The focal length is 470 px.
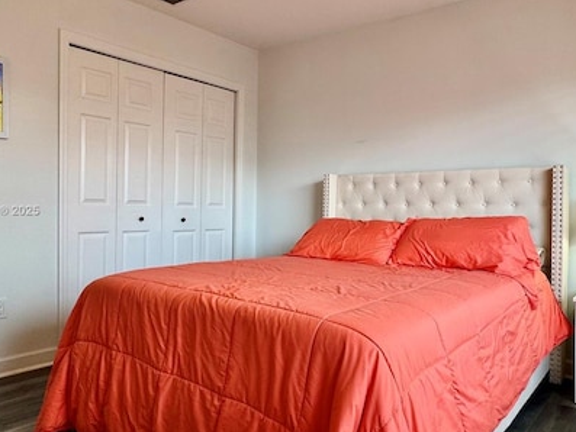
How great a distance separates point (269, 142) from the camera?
4.37 m

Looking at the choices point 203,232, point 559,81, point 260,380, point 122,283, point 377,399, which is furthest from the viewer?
point 203,232

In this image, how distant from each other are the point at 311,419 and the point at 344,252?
5.61ft

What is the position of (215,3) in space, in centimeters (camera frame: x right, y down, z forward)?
(-52, -154, 342)

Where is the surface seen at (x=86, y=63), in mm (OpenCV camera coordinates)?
(-1365, -1043, 3273)

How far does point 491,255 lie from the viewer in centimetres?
241

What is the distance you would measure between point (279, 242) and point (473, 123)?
78.2 inches

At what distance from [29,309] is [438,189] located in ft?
9.08

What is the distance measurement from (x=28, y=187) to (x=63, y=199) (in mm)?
216

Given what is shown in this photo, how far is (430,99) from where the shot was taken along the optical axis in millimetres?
3342

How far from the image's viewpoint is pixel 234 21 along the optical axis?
3.72 m

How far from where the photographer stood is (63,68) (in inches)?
123

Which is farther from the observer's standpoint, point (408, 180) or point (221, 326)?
point (408, 180)

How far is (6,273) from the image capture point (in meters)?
2.96

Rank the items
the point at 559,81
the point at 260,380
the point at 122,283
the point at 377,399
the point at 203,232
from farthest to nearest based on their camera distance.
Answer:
the point at 203,232
the point at 559,81
the point at 122,283
the point at 260,380
the point at 377,399

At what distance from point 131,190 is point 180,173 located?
46 centimetres

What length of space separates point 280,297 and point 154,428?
631 mm

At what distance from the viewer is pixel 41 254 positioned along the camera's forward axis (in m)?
3.09

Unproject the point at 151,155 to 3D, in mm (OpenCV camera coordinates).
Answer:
(-1038, -463, 3663)

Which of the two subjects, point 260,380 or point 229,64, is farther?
point 229,64

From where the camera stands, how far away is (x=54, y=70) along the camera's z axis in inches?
122

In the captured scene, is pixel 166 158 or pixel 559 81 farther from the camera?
pixel 166 158

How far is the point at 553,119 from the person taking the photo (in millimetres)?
2805
